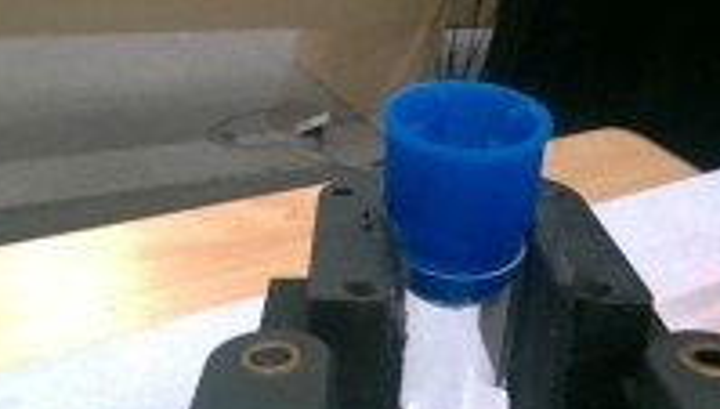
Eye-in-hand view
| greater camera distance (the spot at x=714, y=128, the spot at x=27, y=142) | the spot at x=27, y=142 |
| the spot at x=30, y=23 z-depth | 4.5 feet |
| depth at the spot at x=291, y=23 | 5.5 feet |
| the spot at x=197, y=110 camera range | 6.4 feet |
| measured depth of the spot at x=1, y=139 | 5.6 feet |
